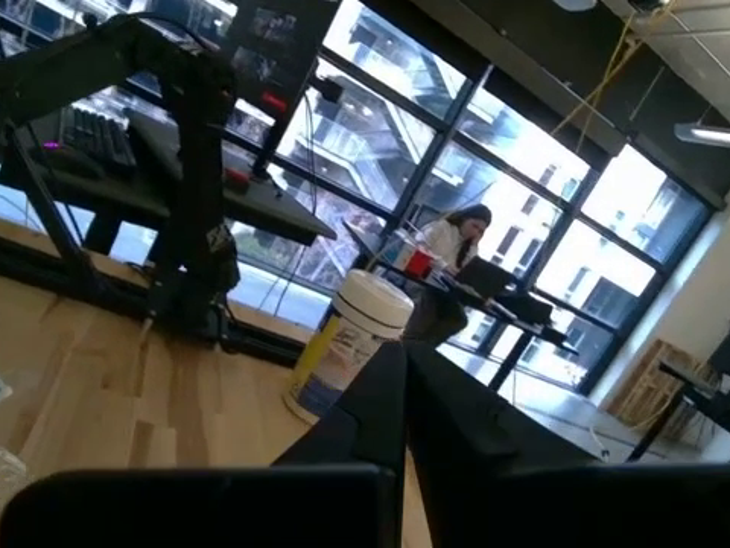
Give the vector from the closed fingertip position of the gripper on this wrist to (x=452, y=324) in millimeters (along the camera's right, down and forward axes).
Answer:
(558, 313, 3093)

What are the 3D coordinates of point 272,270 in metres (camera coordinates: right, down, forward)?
(-0.660, -0.027, 3.523)

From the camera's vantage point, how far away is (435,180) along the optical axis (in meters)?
3.893

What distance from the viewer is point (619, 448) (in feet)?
13.594

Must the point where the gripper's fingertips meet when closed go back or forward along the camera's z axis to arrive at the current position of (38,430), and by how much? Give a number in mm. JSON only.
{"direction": "forward", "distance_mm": 337}

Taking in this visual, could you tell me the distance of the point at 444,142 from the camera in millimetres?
3802

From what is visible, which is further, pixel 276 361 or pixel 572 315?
pixel 572 315

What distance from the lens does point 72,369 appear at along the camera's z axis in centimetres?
54.2

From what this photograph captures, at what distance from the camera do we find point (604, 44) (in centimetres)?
373.7

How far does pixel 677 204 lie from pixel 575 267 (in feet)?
3.809

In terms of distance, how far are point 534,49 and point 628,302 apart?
268.1 cm

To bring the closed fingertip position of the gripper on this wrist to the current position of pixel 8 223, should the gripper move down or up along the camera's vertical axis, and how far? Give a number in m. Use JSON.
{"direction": "up", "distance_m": 0.095}

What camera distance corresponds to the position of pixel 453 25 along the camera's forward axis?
3.406 m

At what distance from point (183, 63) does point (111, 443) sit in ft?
1.247

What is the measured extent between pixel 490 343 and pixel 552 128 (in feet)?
6.029

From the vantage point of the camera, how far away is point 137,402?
54.8cm

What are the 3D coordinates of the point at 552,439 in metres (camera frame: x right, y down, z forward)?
(0.025, 0.022, 0.064)

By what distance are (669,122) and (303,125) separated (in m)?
3.176

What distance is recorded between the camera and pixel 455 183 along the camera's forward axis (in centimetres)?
394.5

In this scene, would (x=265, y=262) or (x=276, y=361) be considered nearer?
(x=276, y=361)

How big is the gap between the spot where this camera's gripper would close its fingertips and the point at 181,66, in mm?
474

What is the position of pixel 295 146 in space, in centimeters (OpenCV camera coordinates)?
(-49.7, -91.1, 351.6)

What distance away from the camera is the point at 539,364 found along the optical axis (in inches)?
189.91

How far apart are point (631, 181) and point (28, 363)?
4857mm

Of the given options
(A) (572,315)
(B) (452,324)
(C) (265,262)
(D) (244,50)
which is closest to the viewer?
(D) (244,50)

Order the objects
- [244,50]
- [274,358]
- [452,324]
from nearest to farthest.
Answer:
[274,358] → [244,50] → [452,324]
